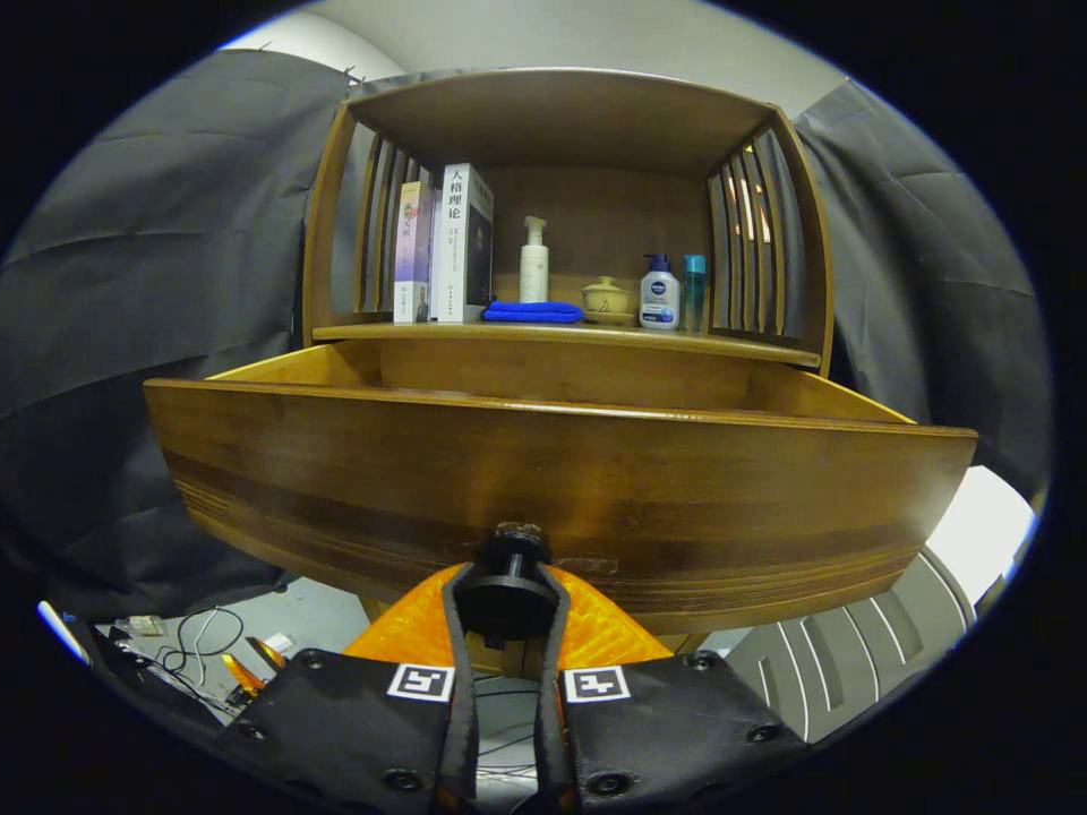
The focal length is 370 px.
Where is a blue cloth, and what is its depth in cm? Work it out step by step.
Location: (504, 312)
Edge pixels: (485, 310), (582, 313)
Apparent span = √((582 − 485)² + (313 − 310)²) = 97 px
Physical span ≈ 13.4 cm
Distance from the camera = focal length × physical span ÷ apparent span = 370 × 13.4 ÷ 97 = 51.1 cm
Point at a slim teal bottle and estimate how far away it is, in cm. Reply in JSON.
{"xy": [695, 275], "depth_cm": 47.3}
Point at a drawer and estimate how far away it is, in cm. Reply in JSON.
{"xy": [730, 490], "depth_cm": 13.1}
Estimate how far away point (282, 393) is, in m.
0.140
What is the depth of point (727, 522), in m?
0.135
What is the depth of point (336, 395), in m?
0.137
